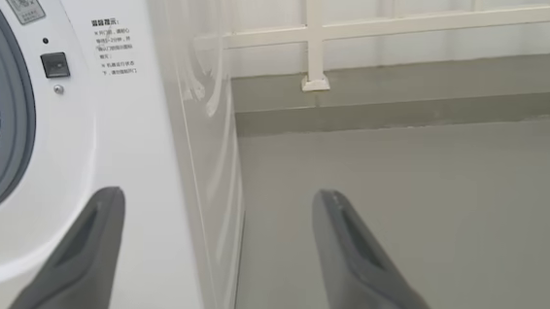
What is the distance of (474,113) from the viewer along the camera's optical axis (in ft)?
4.05

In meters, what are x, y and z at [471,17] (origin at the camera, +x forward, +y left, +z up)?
(1.292, -0.488, 0.347)

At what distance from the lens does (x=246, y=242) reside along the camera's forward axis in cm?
88.2

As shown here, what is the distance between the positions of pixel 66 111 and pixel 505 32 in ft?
4.24

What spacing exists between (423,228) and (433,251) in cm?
6.2

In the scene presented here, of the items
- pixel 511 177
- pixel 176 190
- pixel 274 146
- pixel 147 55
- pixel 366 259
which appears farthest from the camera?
pixel 274 146

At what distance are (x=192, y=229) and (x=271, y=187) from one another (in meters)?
0.60

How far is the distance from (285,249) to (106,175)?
498mm

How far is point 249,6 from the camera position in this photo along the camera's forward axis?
129.9 centimetres

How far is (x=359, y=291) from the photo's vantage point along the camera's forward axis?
3.39 inches

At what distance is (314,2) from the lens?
1250mm

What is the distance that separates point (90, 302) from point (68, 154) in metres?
0.39

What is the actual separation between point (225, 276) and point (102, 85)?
0.34 m

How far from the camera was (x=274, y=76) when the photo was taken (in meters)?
1.40

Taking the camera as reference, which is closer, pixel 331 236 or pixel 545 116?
pixel 331 236

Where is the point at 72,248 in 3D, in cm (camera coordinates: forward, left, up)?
(8.5, 3.8, -1.8)

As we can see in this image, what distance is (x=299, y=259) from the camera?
33.07 inches

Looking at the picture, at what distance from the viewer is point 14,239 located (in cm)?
48.1

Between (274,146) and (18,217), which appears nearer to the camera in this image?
(18,217)

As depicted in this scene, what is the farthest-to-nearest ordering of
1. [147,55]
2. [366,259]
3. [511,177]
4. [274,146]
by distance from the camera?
[274,146]
[511,177]
[147,55]
[366,259]

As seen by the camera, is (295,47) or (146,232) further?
(295,47)

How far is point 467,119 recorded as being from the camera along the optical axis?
1.24 m

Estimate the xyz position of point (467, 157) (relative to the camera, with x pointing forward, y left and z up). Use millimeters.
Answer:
(1105, -410, -8)
